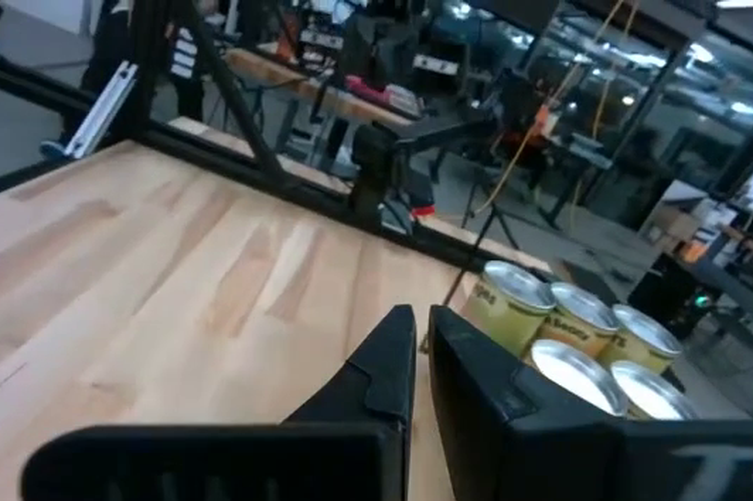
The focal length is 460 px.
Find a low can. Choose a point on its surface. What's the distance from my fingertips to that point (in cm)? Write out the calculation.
Where the fingertips would meet: at (428, 334), depth ≈ 10.9 cm
Low can: at (646, 344), depth ≈ 41.4 cm
Ahead = object depth - fingertip depth = 41.4 - 10.9 = 30.5 cm
Right of the fingertips ≈ 22.8 cm
Down from the fingertips ≈ 6.1 cm
Total distance = sqrt(ahead^2 + right^2 + down^2) = sqrt(30.5^2 + 22.8^2 + 6.1^2) = 38.6 cm
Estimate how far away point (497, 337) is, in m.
0.402
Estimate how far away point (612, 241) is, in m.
4.808
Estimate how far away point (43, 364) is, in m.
0.317
